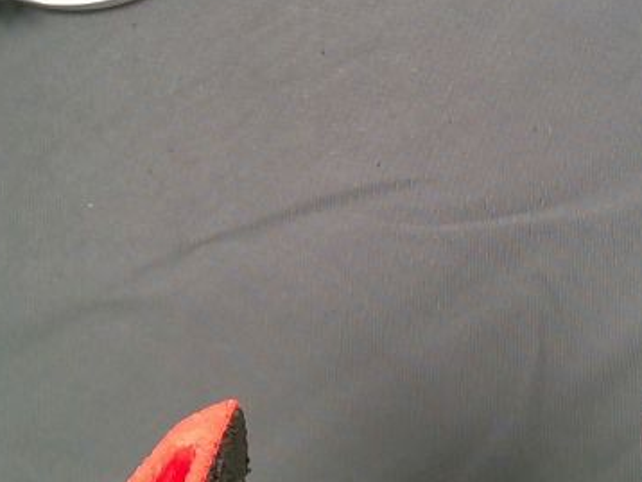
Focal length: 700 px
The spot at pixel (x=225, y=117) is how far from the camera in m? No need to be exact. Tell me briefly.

Depth: 0.26 m.

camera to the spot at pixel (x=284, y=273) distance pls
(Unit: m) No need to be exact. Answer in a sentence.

I'd estimate 0.26 m.

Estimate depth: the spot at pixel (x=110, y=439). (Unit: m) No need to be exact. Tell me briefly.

Roughly 0.27 m.

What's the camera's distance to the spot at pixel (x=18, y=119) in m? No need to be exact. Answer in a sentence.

Its depth is about 0.27 m.

